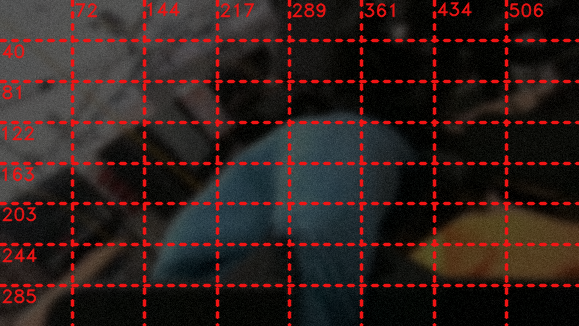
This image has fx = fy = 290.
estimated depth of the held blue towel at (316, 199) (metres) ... 0.08
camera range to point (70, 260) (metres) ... 2.12
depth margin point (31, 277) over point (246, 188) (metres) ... 2.87
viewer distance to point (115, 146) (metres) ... 4.04
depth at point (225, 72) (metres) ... 4.43
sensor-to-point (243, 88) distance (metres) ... 4.56
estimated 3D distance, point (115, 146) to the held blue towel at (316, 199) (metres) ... 4.67
